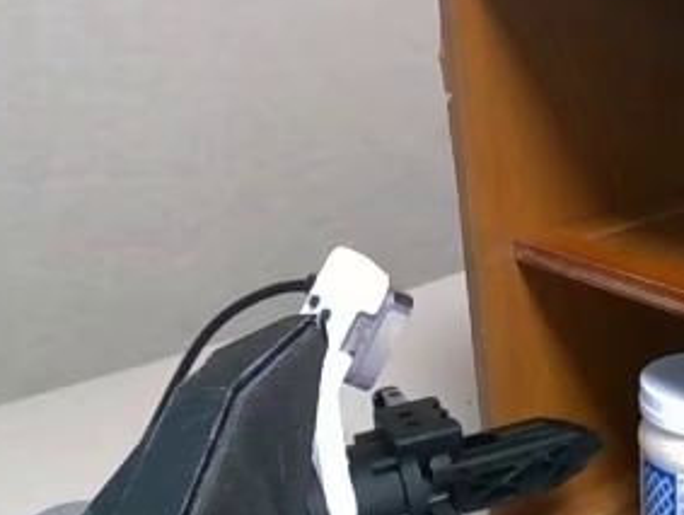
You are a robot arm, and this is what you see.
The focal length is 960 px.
Of point x=209, y=235 and point x=479, y=286, nearest the camera position is point x=479, y=286.
Point x=448, y=27 lies at roughly 40.4 centimetres from the camera.
The Euclidean distance from point x=552, y=61 to point x=479, y=286 measures 10.8 centimetres.
